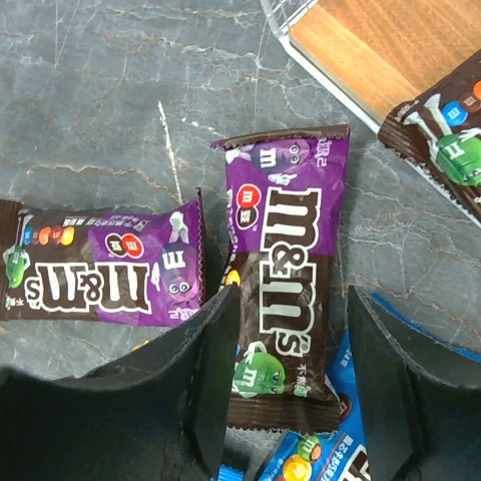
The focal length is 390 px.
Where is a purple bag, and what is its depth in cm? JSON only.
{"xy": [103, 266], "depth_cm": 18.0}
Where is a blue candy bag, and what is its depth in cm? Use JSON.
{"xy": [324, 456], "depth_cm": 15.1}
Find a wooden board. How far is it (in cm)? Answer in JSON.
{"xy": [384, 49], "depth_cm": 17.3}
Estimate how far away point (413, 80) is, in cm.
16.9
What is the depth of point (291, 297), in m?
0.159
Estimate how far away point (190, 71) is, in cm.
20.9
